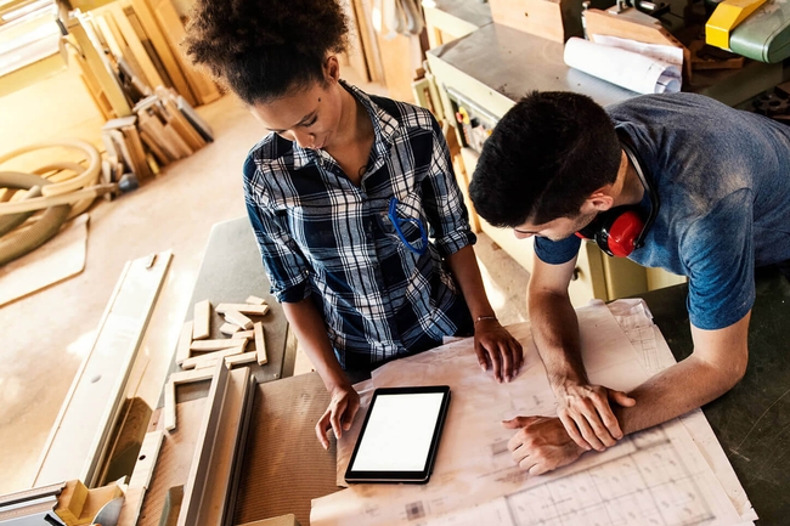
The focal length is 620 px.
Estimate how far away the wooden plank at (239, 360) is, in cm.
151.1
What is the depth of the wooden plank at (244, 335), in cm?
161.2
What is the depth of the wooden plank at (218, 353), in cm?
153.9
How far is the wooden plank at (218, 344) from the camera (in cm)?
160.9
